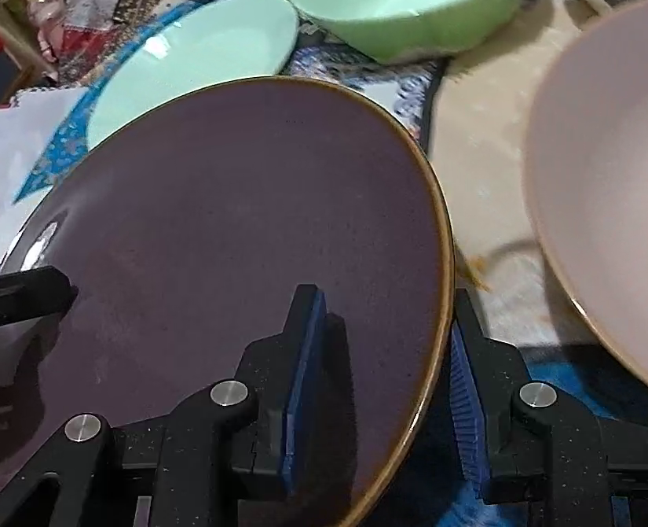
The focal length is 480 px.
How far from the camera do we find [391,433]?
0.333 feet

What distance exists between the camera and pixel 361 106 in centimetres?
14.9

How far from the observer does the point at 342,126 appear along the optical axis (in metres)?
0.153

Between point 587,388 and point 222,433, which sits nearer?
point 222,433

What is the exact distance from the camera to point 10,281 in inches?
6.27

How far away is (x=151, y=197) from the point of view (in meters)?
0.186

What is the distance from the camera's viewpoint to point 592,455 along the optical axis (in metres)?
0.061

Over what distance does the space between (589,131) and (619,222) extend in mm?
36

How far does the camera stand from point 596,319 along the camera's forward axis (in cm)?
10.2

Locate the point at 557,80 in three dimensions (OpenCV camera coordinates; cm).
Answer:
(7.4, -5.7, 13.4)

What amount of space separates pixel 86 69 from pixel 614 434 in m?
1.027

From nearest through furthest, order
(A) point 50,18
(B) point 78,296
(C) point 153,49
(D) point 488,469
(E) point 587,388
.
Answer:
1. (D) point 488,469
2. (E) point 587,388
3. (B) point 78,296
4. (C) point 153,49
5. (A) point 50,18

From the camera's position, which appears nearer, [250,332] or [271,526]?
[271,526]

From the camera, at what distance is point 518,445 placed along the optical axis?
7.0cm

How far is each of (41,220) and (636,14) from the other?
26.7 cm

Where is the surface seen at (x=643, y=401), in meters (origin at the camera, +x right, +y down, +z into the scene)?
(0.094, 0.046, 0.120)

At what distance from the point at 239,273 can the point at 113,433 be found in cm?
8.1

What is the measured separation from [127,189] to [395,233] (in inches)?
4.89

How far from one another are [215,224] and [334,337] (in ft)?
0.221

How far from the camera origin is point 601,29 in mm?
135

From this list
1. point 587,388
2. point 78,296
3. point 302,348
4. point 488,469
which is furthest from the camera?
point 78,296

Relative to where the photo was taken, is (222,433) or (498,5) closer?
(222,433)

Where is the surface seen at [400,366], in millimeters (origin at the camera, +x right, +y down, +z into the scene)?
(17, 24, 108)
